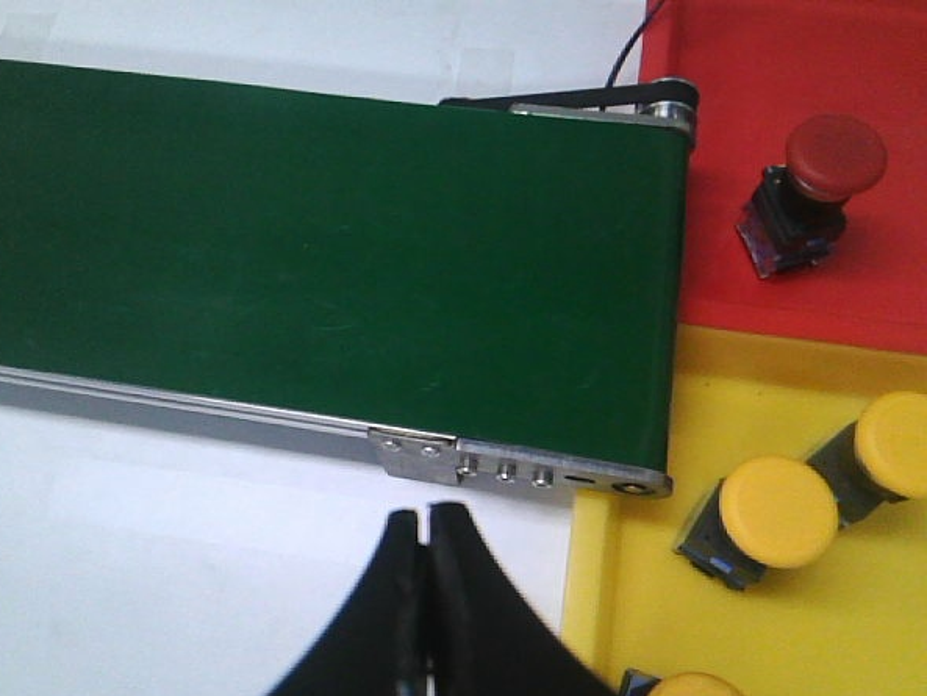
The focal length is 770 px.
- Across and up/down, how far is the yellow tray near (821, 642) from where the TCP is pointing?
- Right by 6.2 in, then down by 5.8 in
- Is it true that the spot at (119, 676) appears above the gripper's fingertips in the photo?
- No
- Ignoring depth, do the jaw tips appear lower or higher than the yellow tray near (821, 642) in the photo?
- Higher
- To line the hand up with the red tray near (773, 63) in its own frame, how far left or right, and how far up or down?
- Right by 7.3 in, then up by 2.9 in
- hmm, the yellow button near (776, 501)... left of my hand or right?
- Right
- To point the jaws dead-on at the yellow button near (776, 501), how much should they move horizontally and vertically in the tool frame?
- Right by 4.6 in, then down by 2.7 in
